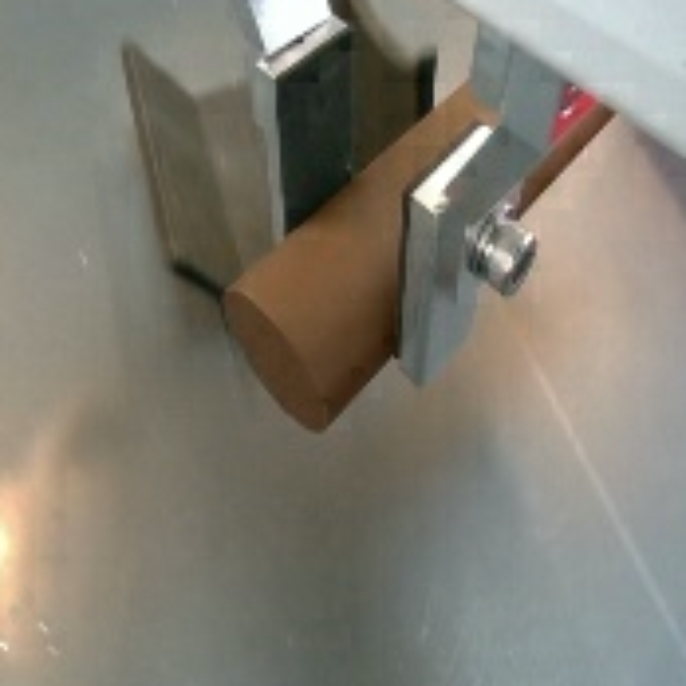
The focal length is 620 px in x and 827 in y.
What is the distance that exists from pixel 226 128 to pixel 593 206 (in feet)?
0.59

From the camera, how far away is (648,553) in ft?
0.68

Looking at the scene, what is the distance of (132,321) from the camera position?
0.26 meters

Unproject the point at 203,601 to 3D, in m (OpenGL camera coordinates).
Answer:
(-0.047, -0.065, -0.203)

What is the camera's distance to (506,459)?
227 mm

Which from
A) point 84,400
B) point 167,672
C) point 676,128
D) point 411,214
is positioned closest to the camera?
point 676,128

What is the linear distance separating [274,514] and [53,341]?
0.382 ft

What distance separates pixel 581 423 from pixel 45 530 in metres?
0.20

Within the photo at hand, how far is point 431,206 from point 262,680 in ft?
0.44

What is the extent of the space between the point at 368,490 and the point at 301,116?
12.0 centimetres

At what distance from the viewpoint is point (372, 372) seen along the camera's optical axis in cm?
13.3

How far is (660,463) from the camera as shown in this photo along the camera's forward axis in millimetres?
225

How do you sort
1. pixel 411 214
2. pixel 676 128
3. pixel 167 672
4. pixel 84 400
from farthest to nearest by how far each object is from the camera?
pixel 84 400
pixel 167 672
pixel 411 214
pixel 676 128

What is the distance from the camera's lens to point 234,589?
0.672ft

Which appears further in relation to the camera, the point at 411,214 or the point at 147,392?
the point at 147,392

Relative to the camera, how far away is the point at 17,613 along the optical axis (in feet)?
0.66

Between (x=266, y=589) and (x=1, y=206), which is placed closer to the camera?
(x=266, y=589)

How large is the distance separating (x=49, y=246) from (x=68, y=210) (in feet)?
0.06

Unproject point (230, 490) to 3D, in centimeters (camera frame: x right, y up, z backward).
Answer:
(-4.1, -4.1, -22.3)

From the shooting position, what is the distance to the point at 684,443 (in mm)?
229

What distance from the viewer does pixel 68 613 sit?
0.20 meters

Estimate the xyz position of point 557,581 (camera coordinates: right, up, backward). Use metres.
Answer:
(0.072, -0.060, -0.204)

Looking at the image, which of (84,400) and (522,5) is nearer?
(522,5)
